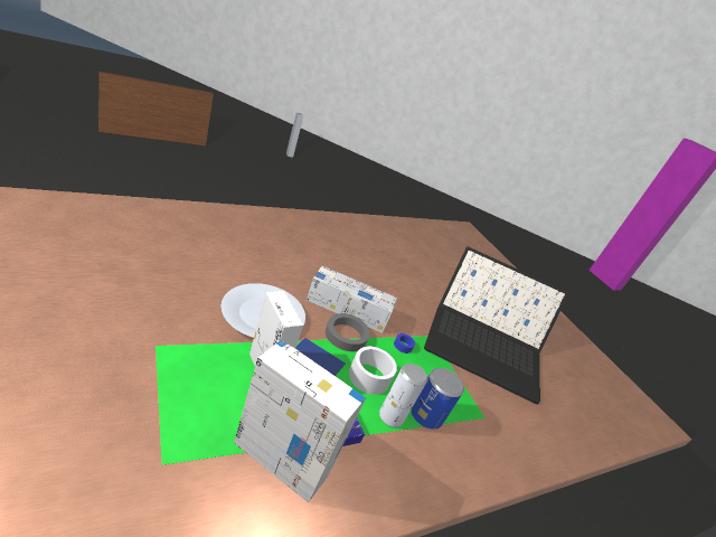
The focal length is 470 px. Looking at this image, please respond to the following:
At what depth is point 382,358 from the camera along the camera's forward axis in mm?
1039

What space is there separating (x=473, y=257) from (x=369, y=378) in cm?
52.7

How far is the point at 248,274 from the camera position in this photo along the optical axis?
1188 mm

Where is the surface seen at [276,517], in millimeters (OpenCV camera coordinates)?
(-125, 383, 721)

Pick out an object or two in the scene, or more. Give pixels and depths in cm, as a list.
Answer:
- box (295, 418): 69.5 cm
- laptop (496, 322): 130.3 cm

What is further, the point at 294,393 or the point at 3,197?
the point at 3,197

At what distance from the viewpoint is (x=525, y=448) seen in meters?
1.00

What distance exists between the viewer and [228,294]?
3.535ft

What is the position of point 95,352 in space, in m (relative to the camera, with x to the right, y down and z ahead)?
(-0.481, 0.155, 0.859)

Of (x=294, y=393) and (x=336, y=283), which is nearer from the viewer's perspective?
(x=294, y=393)

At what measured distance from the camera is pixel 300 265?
129.2cm

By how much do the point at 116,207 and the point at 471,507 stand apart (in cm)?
110.6

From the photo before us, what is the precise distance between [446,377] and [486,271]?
0.46 meters

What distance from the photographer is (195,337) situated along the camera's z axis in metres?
0.96

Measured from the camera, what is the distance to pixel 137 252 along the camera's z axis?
1123 mm

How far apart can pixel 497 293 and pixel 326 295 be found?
1.607 feet

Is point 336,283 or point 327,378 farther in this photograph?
point 336,283

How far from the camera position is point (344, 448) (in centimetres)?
86.0
